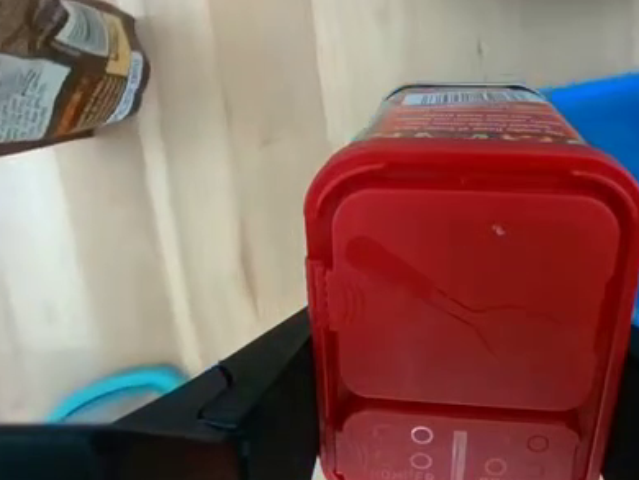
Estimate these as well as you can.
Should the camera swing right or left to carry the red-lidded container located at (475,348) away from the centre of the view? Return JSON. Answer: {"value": "left"}
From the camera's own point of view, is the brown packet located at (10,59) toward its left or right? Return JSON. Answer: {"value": "left"}
